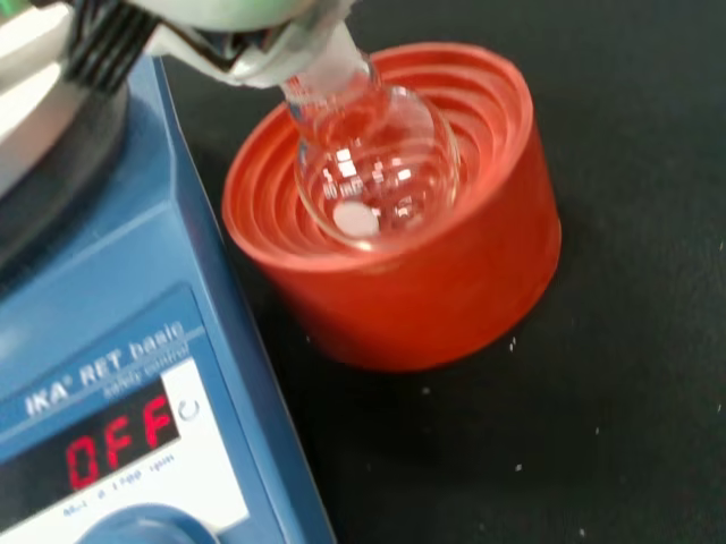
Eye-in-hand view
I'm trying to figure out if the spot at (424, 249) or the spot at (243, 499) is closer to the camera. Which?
The spot at (243, 499)
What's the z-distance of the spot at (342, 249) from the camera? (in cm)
19.7 centimetres
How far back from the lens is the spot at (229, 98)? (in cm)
34.6 centimetres
